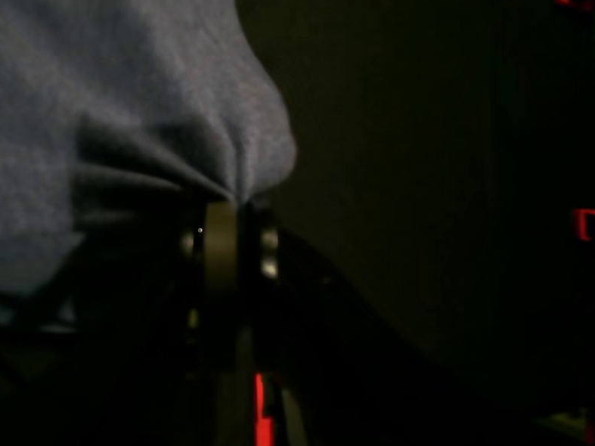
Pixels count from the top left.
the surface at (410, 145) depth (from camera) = 33.0 centimeters
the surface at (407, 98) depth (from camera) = 33.2 centimeters
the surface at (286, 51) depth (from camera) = 28.2 centimeters
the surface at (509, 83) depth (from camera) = 39.2 centimeters
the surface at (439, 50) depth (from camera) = 35.3 centimeters
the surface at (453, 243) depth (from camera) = 34.1 centimeters
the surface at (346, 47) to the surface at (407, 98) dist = 6.2 centimeters
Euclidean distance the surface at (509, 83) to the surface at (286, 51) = 22.0 centimeters
